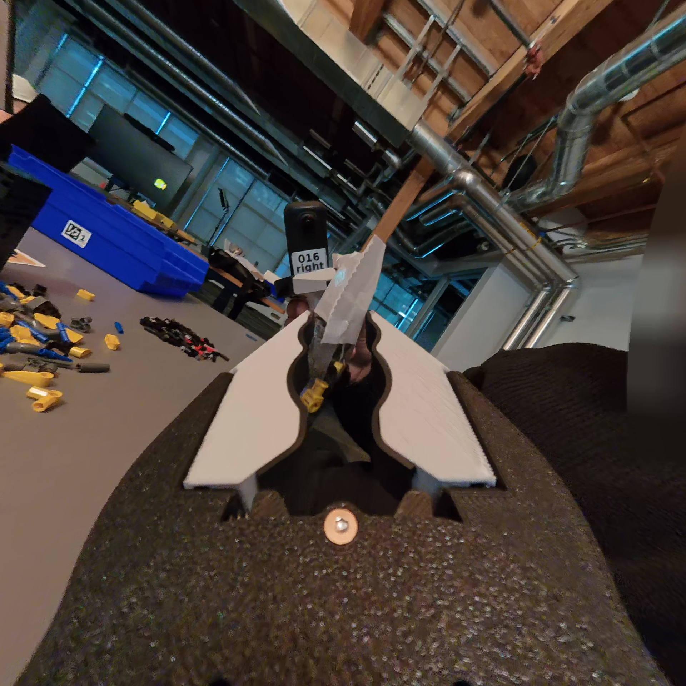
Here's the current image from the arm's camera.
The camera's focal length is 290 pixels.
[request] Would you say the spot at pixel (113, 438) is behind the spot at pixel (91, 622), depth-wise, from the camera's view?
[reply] Yes
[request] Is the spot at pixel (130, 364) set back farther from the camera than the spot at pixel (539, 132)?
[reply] No
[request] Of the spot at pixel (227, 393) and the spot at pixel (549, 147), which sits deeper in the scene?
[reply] The spot at pixel (549, 147)
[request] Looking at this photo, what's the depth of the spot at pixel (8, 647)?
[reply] 9.5 centimeters
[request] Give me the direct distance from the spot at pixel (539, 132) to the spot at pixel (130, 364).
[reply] 370.2 centimeters
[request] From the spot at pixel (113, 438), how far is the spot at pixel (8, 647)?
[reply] 11.7 centimeters
